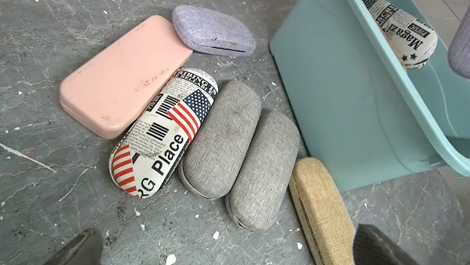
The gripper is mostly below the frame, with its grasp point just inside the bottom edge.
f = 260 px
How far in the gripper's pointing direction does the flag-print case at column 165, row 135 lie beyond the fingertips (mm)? 156 mm
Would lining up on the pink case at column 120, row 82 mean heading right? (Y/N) N
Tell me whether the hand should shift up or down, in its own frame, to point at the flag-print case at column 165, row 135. Down
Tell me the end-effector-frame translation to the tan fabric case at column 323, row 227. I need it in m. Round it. Right by 0.11 m; down by 0.17 m; forward by 0.15 m
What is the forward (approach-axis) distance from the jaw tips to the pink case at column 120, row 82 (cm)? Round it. 19 cm
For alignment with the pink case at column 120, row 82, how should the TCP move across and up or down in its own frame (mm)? Left by 114 mm; down by 21 mm
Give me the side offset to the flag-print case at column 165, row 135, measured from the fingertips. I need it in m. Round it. Left by 0.06 m
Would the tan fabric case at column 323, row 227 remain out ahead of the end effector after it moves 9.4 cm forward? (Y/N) Y
